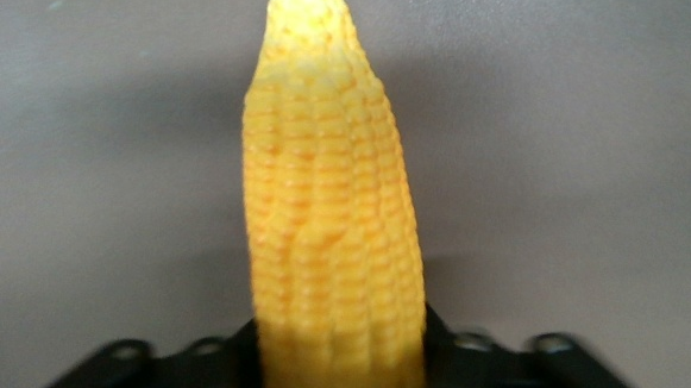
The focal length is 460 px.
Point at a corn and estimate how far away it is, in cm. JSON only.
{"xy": [337, 264], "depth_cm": 11.6}
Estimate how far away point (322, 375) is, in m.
0.114
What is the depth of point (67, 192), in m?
0.166
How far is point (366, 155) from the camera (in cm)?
12.3
